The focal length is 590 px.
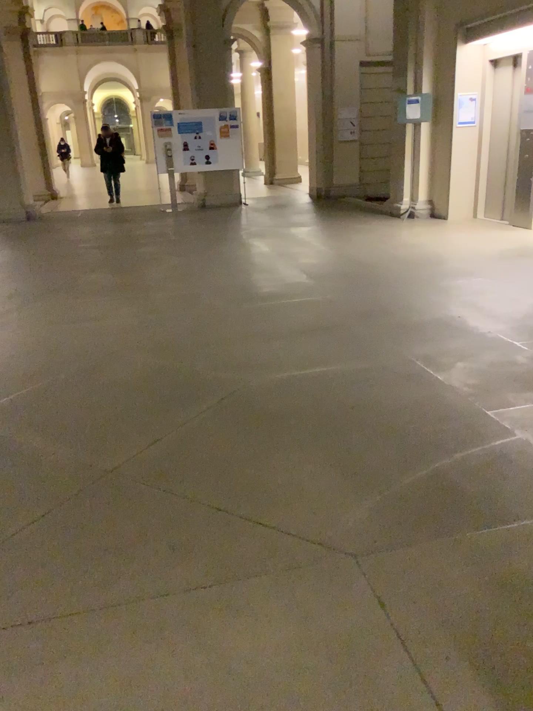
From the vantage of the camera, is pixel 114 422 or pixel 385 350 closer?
pixel 114 422

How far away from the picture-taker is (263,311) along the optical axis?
4801mm

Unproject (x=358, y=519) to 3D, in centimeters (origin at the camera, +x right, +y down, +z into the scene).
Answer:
(34, 63, 217)

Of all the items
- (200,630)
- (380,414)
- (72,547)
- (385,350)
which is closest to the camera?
(200,630)

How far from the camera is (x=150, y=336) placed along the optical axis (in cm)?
433

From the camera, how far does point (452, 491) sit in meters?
2.30

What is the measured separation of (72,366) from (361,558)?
2.49 metres

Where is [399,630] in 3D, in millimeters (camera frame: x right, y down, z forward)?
(383, 806, 1677)

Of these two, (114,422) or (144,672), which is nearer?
(144,672)

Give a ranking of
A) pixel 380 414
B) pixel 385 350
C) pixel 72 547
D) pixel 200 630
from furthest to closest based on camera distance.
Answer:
1. pixel 385 350
2. pixel 380 414
3. pixel 72 547
4. pixel 200 630

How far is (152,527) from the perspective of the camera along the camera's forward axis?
219 centimetres

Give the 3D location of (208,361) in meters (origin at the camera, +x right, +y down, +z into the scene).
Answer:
(-0.37, 0.09, 3.81)

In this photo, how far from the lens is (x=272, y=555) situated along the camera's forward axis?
2.01 meters

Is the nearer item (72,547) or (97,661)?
(97,661)

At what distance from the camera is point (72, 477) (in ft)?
8.36

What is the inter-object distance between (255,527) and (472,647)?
83cm

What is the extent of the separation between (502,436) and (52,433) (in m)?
2.16

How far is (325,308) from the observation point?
479 cm

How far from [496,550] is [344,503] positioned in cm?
56

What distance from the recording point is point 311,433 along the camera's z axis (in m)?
2.82

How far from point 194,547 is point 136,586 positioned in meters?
0.25

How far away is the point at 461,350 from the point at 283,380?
1.19m

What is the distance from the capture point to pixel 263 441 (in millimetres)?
2771
